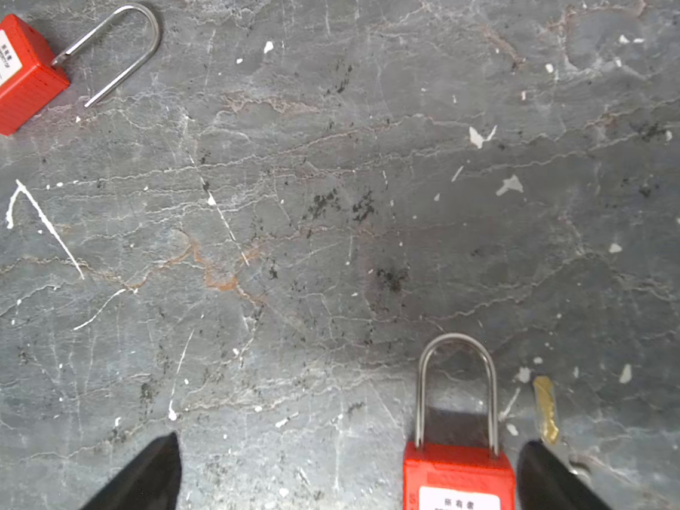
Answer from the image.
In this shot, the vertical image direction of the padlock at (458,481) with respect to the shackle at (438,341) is down.
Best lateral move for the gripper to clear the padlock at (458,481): left.
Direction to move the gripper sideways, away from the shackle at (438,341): left.
